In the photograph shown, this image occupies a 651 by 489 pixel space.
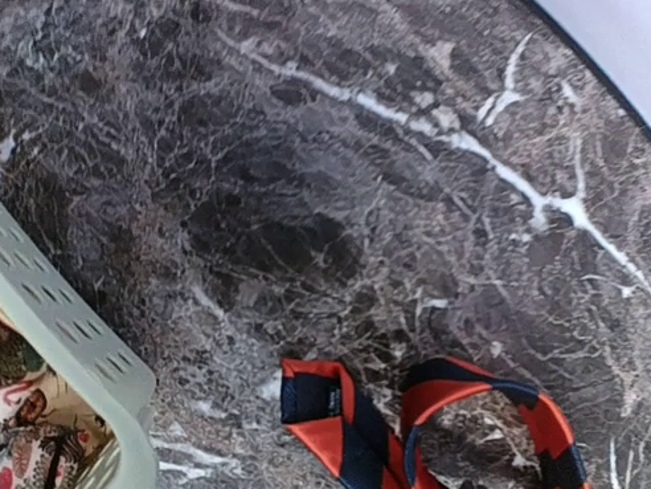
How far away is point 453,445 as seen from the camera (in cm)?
18.4

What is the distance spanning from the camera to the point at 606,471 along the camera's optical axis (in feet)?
0.66

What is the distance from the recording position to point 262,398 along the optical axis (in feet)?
0.56

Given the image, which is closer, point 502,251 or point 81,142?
point 81,142

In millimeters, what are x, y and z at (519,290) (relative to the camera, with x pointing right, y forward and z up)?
(91, 199, -21)

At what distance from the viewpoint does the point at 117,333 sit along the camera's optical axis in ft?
0.53

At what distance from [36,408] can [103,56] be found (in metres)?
0.15

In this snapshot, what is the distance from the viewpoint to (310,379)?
167 millimetres

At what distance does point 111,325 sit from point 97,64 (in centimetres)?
11.1

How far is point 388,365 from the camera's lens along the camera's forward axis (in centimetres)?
18.2

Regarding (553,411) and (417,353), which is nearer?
(553,411)

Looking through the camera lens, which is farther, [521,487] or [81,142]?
[521,487]

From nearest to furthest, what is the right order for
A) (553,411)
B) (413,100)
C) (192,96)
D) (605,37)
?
1. (553,411)
2. (192,96)
3. (413,100)
4. (605,37)

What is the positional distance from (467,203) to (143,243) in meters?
0.14

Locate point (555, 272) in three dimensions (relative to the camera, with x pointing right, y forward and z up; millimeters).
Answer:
(114, 205, -13)

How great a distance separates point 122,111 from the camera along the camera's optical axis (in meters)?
0.17

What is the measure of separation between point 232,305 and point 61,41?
0.467 ft

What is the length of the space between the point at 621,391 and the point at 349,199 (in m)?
0.19

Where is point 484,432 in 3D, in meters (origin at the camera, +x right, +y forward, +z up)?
(0.073, 0.188, -0.086)

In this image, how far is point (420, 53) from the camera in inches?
7.98

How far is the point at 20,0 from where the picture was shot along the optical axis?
6.50 inches

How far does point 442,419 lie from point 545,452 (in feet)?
0.18

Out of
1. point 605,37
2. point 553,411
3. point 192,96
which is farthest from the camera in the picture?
point 605,37
